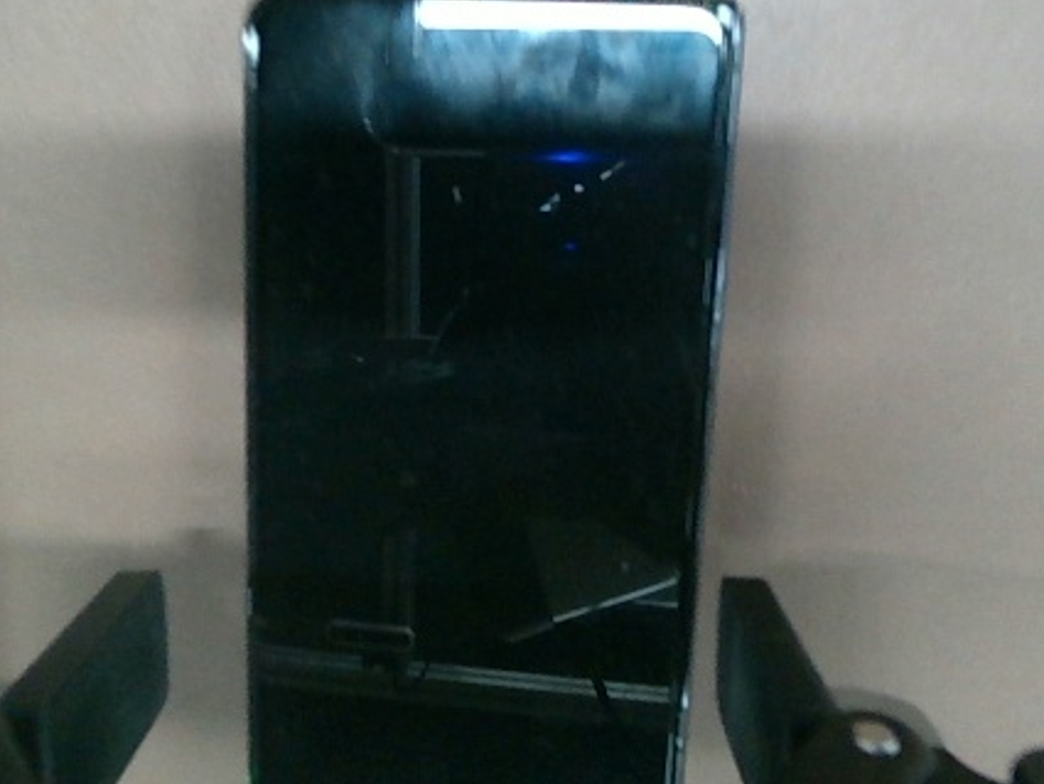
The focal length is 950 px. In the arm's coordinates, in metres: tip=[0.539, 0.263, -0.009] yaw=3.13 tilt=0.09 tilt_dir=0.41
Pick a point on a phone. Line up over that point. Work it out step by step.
Phone: pixel (490, 170)
Going straight down, the gripper lands at: (452, 600)
Offset right in the picture ≈ 0.010 m
Offset up in the picture ≈ 0.075 m
Picture right, in the arm's axes = (cos(yaw), sin(yaw)) = (cos(3.13), sin(3.13)) = (-1.000, 0.012)
Picture up, in the arm's axes = (-sin(yaw), cos(yaw)) = (-0.012, -1.000)
Move = offset right × picture right + offset up × picture up = 0.010 × (-1.000, 0.012) + 0.075 × (-0.012, -1.000) = (-0.011, -0.075) m
Goal = tip + move = (0.539, 0.263) + (-0.011, -0.075) = (0.528, 0.188) m
Distance to move = √((-0.011)² + (-0.075)²) = 0.076 m
Lined up before moving (within 0.02 m)? 0.076 ≥ 0.02, so no
